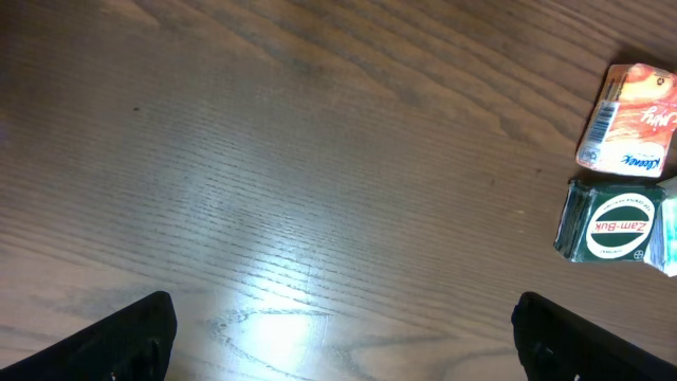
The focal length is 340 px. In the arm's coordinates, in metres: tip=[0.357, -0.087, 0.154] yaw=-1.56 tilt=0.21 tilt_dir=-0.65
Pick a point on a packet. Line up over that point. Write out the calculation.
Packet: at (609, 211)
Going straight down, the gripper lands at: (311, 172)
Gap right in the picture ~ 0.225 m
Gap up in the picture ~ -0.027 m
Picture right, in the arm's axes = (cos(yaw), sin(yaw)) = (cos(-1.56), sin(-1.56)) = (0.011, -1.000)
Picture up, in the arm's axes = (-sin(yaw), cos(yaw)) = (1.000, 0.011)
Move = gap right * picture right + gap up * picture up = 0.225 * (0.011, -1.000) + (-0.027) * (1.000, 0.011) = (-0.025, -0.225) m
New position = tip + move = (0.357, -0.087) + (-0.025, -0.225) = (0.332, -0.312) m
Distance to move = sqrt((-0.025)**2 + (-0.225)**2) = 0.226 m
Already lined up (within 0.02 m)? 0.226 >= 0.02, so no
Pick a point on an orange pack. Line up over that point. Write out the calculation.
Orange pack: at (624, 146)
Going straight down, the gripper lands at: (311, 172)
Gap right in the picture ~ 0.219 m
Gap up in the picture ~ 0.023 m
Picture right, in the arm's axes = (cos(yaw), sin(yaw)) = (cos(-1.56), sin(-1.56)) = (0.011, -1.000)
Picture up, in the arm's axes = (-sin(yaw), cos(yaw)) = (1.000, 0.011)
Move = gap right * picture right + gap up * picture up = 0.219 * (0.011, -1.000) + 0.023 * (1.000, 0.011) = (0.025, -0.219) m
New position = tip + move = (0.357, -0.087) + (0.025, -0.219) = (0.382, -0.306) m
Distance to move = sqrt(0.025**2 + (-0.219)**2) = 0.220 m
Already lined up (within 0.02 m)? 0.220 >= 0.02, so no
